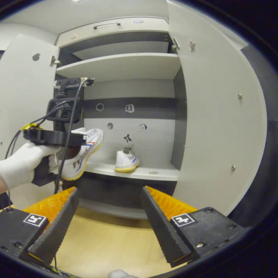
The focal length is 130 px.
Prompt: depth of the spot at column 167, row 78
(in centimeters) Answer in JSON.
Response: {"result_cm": 55.5}

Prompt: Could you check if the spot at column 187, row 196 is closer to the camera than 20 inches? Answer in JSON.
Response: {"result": true}

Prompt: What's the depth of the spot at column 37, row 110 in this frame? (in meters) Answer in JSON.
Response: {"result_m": 0.301}

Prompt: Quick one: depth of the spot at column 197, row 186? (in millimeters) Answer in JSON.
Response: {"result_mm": 229}

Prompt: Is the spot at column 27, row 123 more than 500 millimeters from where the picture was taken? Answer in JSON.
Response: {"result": false}

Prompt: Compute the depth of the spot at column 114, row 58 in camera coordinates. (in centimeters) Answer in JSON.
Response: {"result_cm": 33.3}

